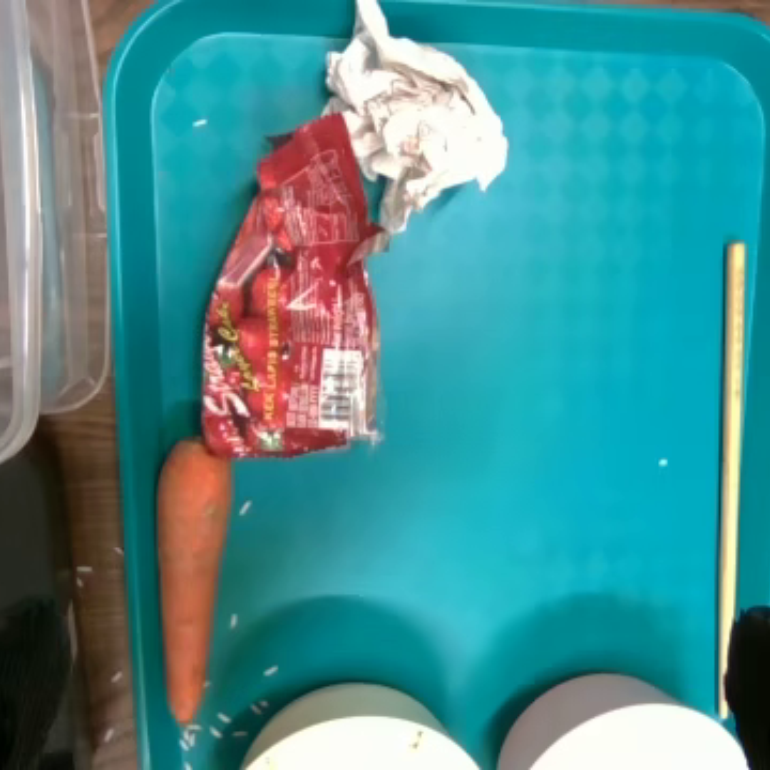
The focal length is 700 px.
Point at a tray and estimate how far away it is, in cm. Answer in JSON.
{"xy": [467, 563], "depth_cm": 32.7}
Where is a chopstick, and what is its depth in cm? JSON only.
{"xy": [732, 409], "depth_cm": 33.3}
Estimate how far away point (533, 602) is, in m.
0.335
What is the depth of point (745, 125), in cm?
31.7
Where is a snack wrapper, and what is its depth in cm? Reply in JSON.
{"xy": [291, 330], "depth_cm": 28.0}
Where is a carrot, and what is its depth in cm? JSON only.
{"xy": [195, 473], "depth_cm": 27.7}
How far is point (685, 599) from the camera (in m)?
0.347
